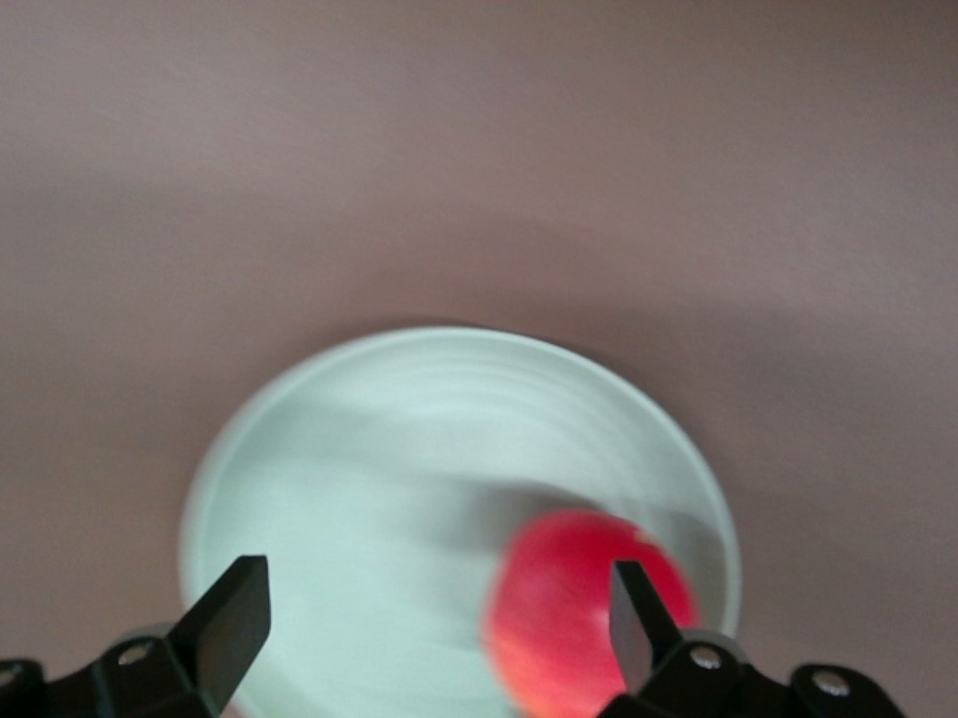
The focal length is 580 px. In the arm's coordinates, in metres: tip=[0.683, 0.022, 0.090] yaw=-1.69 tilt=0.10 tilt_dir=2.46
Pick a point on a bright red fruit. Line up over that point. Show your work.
Bright red fruit: pixel (547, 620)
Where the gripper would land: (466, 460)
Offset right in the picture: about 0.032 m
Offset up in the picture: about -0.040 m
Picture right, in the arm's axes = (cos(yaw), sin(yaw)) = (cos(-1.69), sin(-1.69)) = (-0.119, -0.993)
Picture up, in the arm's axes = (-sin(yaw), cos(yaw)) = (0.993, -0.119)
Move = offset right * picture right + offset up * picture up = 0.032 * (-0.119, -0.993) + (-0.040) * (0.993, -0.119) = (-0.044, -0.027) m
New position = tip + move = (0.683, 0.022) + (-0.044, -0.027) = (0.639, -0.005) m
Length of the move = sqrt((-0.044)^2 + (-0.027)^2) = 0.052 m
Lined up already (within 0.02 m)? 0.052 >= 0.02, so no
